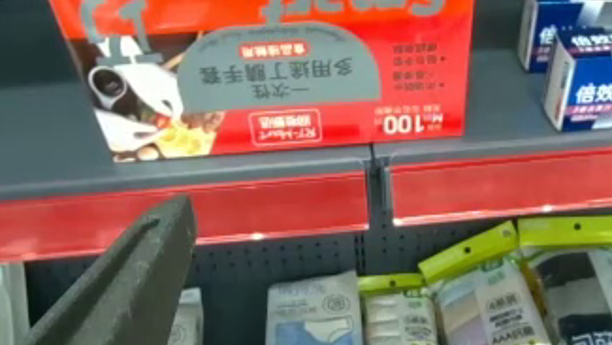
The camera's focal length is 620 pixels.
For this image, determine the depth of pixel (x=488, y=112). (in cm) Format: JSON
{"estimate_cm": 45.1}
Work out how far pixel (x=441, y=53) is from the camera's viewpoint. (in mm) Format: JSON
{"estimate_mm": 392}
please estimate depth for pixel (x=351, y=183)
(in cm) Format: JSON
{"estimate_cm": 41.5}
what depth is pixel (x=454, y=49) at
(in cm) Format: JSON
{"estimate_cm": 39.0}
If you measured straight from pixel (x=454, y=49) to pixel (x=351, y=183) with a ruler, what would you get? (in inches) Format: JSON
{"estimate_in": 4.3}
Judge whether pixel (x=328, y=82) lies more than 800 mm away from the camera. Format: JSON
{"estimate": false}
